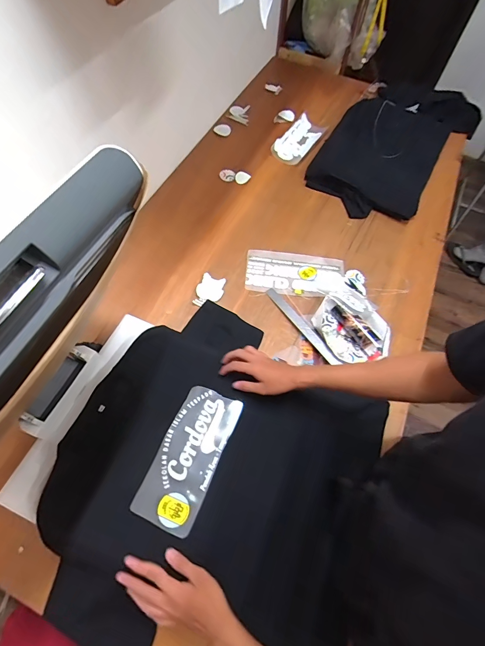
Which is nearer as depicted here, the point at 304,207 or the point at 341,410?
the point at 341,410

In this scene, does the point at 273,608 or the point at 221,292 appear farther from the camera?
the point at 221,292

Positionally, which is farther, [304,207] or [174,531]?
[304,207]

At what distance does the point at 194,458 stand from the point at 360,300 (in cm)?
57.5

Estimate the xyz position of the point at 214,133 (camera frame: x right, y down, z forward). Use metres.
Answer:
(-0.102, -0.698, 1.222)

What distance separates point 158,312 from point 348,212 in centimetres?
70.0

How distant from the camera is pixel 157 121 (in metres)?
1.184

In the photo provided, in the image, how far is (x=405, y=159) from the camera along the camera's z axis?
4.072ft

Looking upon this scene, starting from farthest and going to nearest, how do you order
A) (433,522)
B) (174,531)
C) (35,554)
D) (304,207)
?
(304,207) > (35,554) > (174,531) > (433,522)

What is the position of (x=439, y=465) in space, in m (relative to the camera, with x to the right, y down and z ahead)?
(0.191, 0.138, 0.321)

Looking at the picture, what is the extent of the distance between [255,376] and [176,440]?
0.633ft

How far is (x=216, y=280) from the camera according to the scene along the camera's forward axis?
3.023 ft

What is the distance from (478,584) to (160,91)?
135.2cm

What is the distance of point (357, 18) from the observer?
1.303m

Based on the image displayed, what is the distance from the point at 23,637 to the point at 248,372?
83.5cm

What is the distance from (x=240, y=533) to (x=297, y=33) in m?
1.909

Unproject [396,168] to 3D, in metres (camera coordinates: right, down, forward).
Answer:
(0.581, -0.586, 1.252)

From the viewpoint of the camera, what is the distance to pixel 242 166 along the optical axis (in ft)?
4.099

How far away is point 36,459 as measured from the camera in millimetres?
632

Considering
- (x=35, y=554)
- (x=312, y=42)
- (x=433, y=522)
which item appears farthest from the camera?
(x=312, y=42)

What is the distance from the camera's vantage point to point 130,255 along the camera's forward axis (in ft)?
3.319

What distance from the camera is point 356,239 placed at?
3.509 feet

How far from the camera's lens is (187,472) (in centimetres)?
60.2
